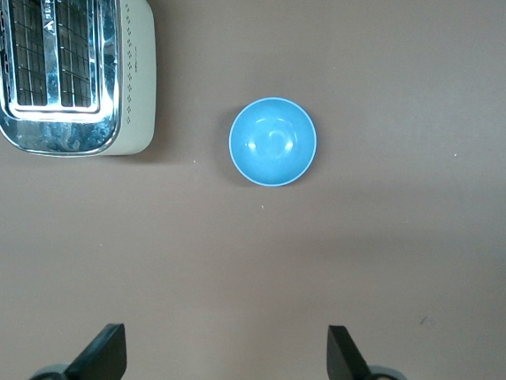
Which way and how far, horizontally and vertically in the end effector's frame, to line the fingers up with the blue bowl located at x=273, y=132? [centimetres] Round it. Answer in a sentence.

To line the gripper up with the blue bowl located at x=273, y=132 in its own frame, it should move 5 centimetres right and 16 centimetres up.

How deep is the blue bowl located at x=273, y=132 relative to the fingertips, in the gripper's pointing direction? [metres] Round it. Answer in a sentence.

The blue bowl located at x=273, y=132 lies ahead of the gripper tips, along the gripper axis, by 0.41 metres.

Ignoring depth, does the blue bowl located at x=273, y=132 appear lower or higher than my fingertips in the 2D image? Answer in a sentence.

In the 2D image, the blue bowl located at x=273, y=132 appears higher than the fingertips.

